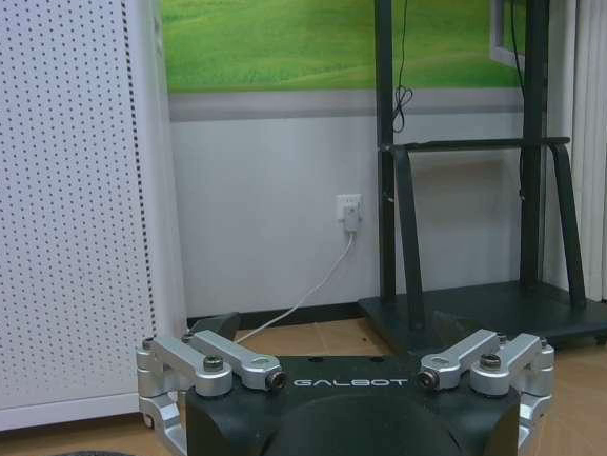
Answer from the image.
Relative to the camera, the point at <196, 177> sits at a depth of 130.6cm.
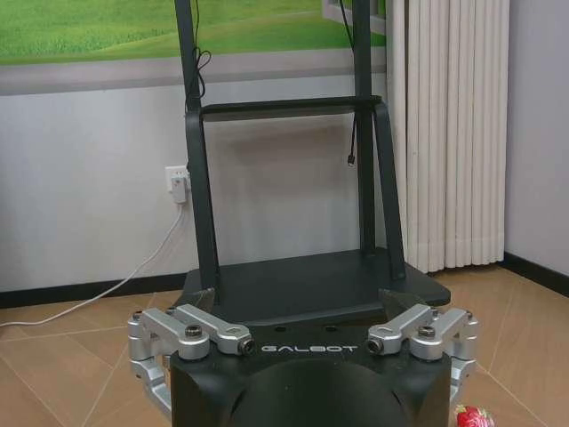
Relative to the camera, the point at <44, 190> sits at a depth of 112.2cm.
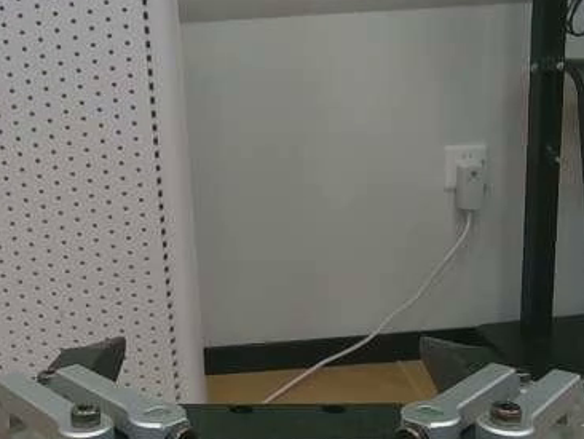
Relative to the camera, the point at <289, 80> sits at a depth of 114.8cm.
